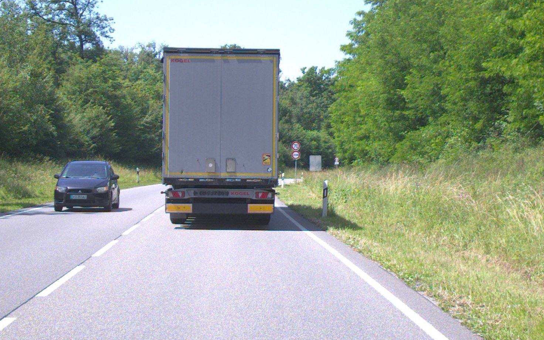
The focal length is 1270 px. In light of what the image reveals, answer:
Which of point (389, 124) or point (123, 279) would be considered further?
point (389, 124)

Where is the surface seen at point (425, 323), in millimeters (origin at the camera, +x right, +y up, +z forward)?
(1449, -1433, 11952)

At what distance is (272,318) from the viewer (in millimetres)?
12207

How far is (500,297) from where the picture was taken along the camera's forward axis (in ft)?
47.0

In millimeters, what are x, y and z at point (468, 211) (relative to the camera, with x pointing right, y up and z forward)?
(4003, -852, 25886)

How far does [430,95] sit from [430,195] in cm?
2655

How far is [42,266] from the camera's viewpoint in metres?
17.7

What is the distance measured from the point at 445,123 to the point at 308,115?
27.2 metres

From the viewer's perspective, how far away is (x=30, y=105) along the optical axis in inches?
3020

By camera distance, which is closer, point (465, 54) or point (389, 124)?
point (465, 54)

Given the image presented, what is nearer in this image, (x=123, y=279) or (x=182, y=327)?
(x=182, y=327)

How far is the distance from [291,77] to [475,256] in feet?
26.4

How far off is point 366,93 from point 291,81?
1948 inches

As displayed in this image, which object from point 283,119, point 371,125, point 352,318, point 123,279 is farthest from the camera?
point 371,125

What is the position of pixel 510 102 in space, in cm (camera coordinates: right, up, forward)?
(863, 242, 4599)

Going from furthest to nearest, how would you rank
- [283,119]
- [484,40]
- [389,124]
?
1. [389,124]
2. [484,40]
3. [283,119]

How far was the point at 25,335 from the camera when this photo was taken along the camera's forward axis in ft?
35.3

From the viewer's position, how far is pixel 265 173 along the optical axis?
1066 inches

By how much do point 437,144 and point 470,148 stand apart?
6619 millimetres

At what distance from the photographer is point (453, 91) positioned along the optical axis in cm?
5233

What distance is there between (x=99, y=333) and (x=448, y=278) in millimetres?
6361

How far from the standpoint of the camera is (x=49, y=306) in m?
12.9

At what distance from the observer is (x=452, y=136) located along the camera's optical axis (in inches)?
2050
